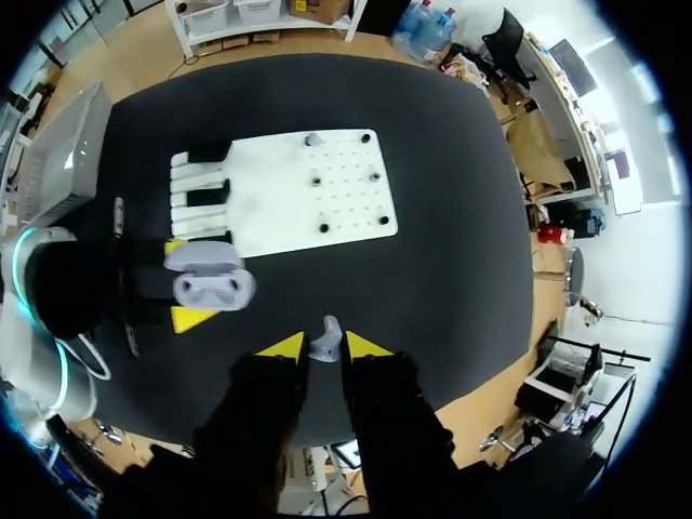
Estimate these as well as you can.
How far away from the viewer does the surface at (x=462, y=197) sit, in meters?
0.335
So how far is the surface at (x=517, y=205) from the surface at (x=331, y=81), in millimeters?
448
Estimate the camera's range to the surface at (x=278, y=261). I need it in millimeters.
278
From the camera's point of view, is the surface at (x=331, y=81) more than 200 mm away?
yes
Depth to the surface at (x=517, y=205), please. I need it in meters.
0.371
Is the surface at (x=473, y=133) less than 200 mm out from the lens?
no
